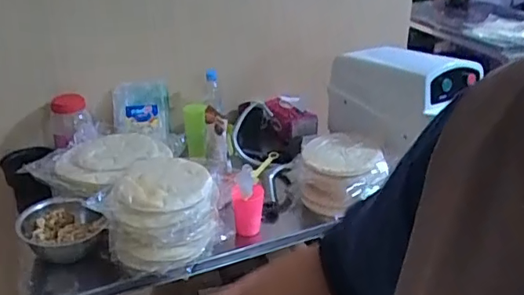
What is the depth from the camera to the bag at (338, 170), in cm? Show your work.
Edge pixels: (300, 175), (388, 175)
Actual span parallel to the image plane ≈ 23.3 cm
Span in pixels = 388 − 300 = 88 px
Focal length ≈ 520 px
Distance from the camera = focal length × actual span / span in pixels = 520 × 23.3 / 88 = 137.7 cm
